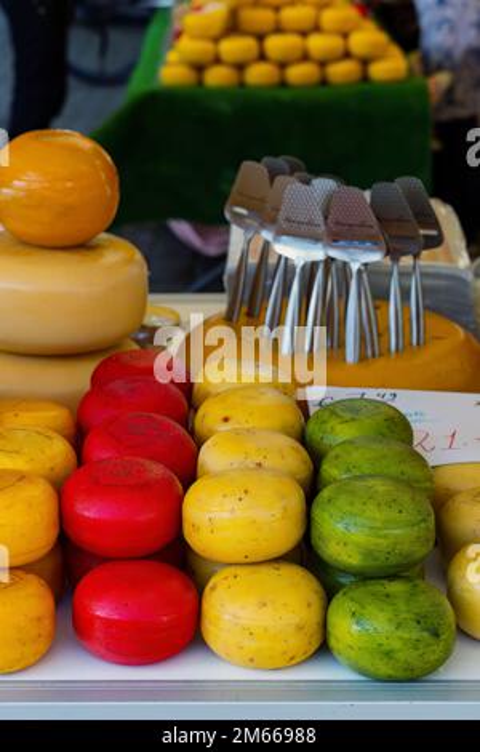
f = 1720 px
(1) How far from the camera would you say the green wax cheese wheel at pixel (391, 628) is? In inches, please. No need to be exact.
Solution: 59
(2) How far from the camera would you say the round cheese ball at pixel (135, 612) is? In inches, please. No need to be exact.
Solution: 60
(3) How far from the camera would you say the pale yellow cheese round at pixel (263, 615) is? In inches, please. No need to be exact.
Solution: 60
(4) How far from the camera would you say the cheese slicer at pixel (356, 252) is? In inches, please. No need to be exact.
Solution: 79
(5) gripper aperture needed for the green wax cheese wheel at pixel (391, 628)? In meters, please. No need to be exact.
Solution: 0.11
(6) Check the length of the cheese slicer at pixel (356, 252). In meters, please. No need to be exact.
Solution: 0.20
